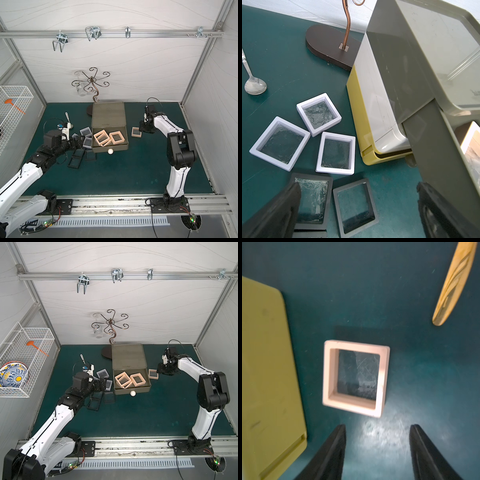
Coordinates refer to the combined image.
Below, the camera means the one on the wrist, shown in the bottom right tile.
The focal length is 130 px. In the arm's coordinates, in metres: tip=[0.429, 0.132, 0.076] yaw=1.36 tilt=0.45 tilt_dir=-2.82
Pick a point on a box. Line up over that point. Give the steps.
Box: pixel (355, 377)
Spot straight below the gripper: (389, 401)
Error right in the picture ≈ -0.041 m
Error up in the picture ≈ 0.025 m
Picture right, in the arm's axes = (cos(yaw), sin(yaw)) = (cos(1.36), sin(1.36)) = (0.209, 0.978)
Picture up, in the arm's axes = (-sin(yaw), cos(yaw)) = (-0.978, 0.209)
Move = error right × picture right + error up × picture up = -0.041 × (0.209, 0.978) + 0.025 × (-0.978, 0.209) = (-0.033, -0.035) m
Target = tip + move = (0.429, 0.132) + (-0.033, -0.035) = (0.396, 0.097) m
Length of the move = √((-0.033)² + (-0.035)²) = 0.048 m
Lined up to begin with (within 0.02 m)? 0.048 ≥ 0.02, so no
